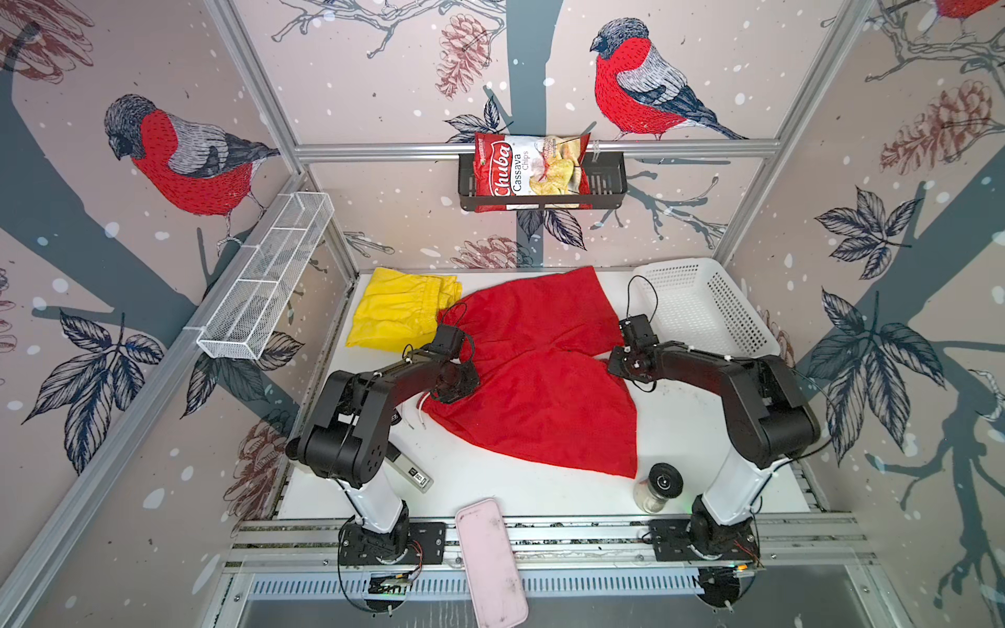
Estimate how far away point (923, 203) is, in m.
0.628
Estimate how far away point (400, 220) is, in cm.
114.7
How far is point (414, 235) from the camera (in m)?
1.198
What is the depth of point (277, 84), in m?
0.856
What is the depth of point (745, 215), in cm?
112.0
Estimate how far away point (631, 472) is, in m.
0.819
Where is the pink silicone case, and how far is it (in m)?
(490, 563), 0.703 m
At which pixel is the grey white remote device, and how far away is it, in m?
(404, 467), 0.805 m
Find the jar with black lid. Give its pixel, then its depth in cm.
(662, 482), 71.3 cm
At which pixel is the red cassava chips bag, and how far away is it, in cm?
(515, 171), 91.4 cm
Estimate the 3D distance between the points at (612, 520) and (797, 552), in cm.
35.6
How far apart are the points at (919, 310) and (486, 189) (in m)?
0.848
